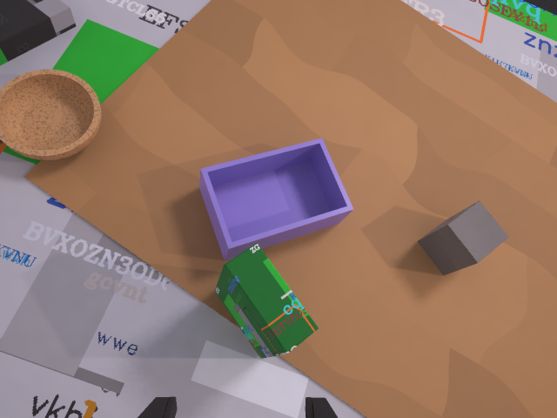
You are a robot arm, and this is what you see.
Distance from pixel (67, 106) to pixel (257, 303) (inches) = 8.5
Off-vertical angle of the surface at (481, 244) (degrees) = 90
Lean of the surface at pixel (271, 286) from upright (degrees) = 90
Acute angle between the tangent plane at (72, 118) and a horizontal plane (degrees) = 0
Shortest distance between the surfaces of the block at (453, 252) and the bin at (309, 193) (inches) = 2.6
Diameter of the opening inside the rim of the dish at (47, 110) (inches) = 2.4
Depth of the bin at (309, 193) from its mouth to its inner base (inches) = 1.2
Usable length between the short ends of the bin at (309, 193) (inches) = 3.4
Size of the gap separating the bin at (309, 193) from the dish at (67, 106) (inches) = 3.1
